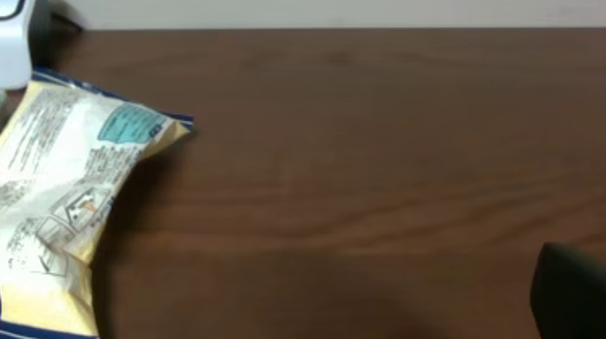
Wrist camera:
Q: Tell me whether the jaws would still fall short of the snack bag at pixel column 21, row 215 once pushed 12cm along their axis. True or false?
A: true
Q: What direction, left or right, puts the gripper in line with the snack bag at pixel column 21, row 215? Tell me briefly.
A: My answer: left.
